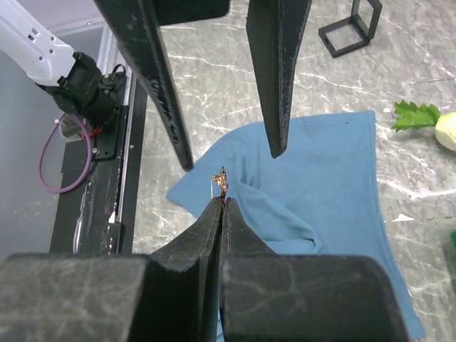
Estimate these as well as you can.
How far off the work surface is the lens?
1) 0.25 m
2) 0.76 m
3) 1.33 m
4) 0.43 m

4

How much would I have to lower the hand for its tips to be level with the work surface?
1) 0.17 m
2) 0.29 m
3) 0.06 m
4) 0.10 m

2

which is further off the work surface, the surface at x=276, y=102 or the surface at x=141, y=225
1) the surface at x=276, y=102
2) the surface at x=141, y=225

1

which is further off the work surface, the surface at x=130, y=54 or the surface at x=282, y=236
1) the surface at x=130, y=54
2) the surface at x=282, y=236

1

